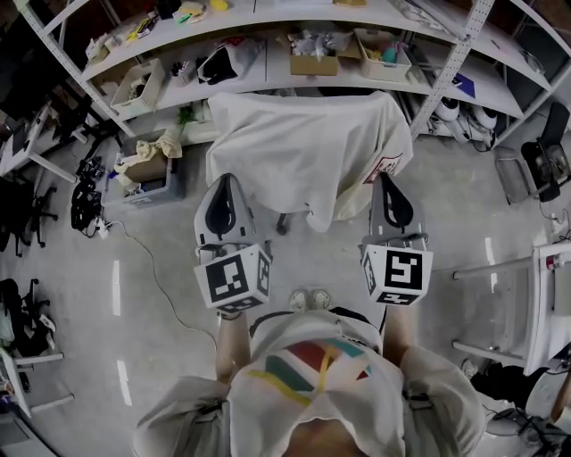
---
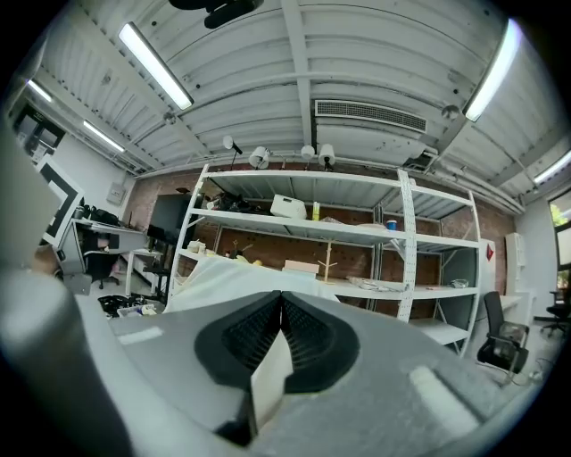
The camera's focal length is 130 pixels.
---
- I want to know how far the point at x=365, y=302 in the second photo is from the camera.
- approx. 4 feet
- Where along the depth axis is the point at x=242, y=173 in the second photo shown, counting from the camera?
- approx. 4 feet
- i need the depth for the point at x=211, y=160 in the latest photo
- approx. 7 feet
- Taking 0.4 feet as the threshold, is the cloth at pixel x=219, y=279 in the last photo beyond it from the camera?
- yes
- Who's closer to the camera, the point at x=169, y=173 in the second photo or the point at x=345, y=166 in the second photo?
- the point at x=345, y=166 in the second photo
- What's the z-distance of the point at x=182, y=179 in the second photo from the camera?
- approx. 8 feet
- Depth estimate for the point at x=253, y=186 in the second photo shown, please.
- approx. 5 feet
